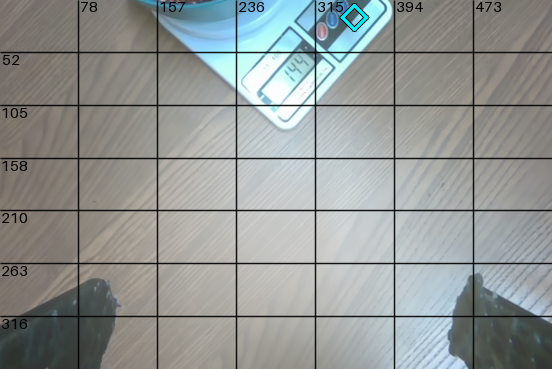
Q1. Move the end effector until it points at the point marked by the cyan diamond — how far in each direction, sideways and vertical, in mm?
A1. 59 millimetres to the right, 56 millimetres up

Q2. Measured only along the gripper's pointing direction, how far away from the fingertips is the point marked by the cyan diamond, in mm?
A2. roughly 281 millimetres

